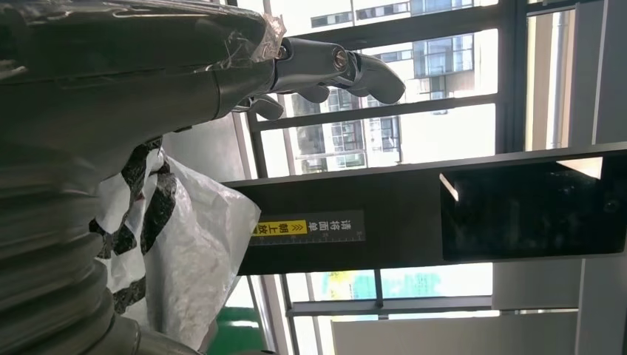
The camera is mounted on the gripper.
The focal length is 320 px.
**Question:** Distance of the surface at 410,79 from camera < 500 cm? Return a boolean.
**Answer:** True

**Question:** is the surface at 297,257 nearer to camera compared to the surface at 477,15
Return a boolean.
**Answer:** True

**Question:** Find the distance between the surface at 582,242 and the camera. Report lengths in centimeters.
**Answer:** About 39.3 cm.

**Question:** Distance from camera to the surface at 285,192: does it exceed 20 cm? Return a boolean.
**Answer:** True

